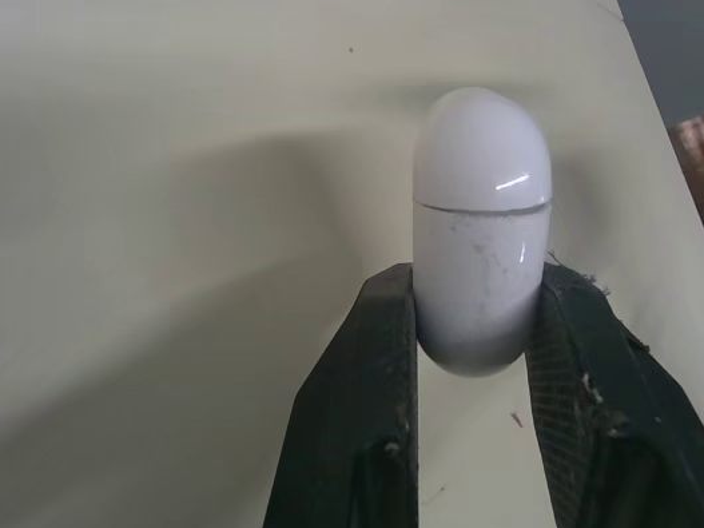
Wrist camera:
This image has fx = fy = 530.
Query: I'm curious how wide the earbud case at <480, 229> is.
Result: 2.1 cm
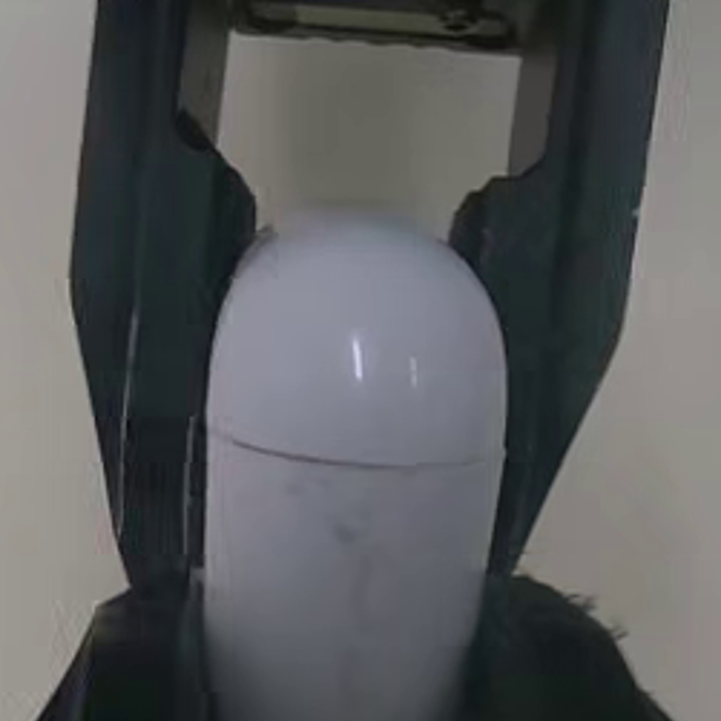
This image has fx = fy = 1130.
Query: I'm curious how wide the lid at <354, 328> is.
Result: 2.0 cm
